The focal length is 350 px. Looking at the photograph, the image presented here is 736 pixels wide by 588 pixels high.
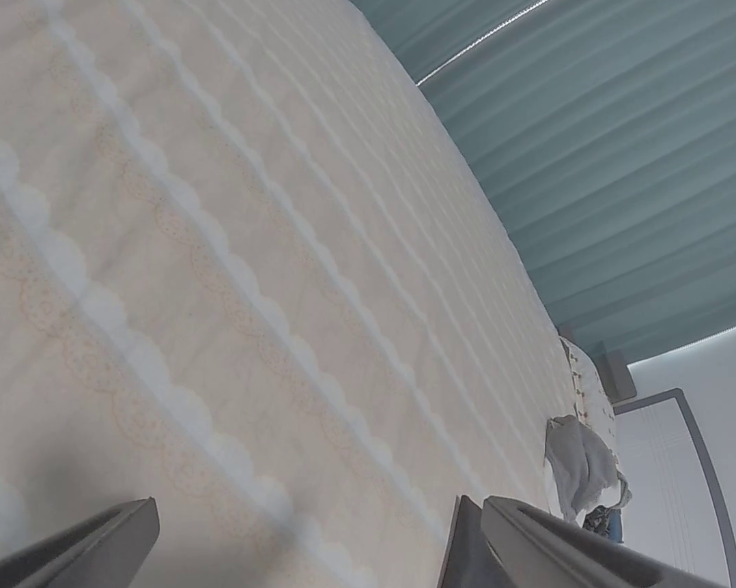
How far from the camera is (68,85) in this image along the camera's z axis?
137mm

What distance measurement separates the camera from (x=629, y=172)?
1.327 metres

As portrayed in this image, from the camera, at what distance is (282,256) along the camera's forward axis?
22.1 centimetres

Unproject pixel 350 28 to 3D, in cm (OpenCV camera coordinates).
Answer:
(-2.4, -66.8, 78.7)

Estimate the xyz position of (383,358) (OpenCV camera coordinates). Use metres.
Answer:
(0.012, 0.049, 0.267)

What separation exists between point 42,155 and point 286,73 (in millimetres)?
293

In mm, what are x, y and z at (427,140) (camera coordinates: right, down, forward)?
(141, -351, 795)

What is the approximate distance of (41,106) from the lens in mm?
121

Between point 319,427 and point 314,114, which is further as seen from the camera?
point 314,114

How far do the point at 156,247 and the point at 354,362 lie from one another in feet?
0.474

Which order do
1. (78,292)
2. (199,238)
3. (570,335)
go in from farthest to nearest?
(570,335) → (199,238) → (78,292)

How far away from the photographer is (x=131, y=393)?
11.4cm

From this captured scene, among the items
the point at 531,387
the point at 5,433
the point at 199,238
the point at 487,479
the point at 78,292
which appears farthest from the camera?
the point at 531,387

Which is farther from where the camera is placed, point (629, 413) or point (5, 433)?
point (629, 413)

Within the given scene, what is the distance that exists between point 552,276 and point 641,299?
47.1 centimetres

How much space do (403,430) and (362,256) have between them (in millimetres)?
145

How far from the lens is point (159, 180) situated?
0.166 meters

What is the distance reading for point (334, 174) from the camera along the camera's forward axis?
32.8 centimetres

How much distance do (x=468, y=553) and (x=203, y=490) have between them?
0.226m

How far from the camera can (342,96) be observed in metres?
0.455

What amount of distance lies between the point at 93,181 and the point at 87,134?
3.1cm

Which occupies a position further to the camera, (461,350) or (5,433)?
(461,350)

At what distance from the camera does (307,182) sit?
283 mm
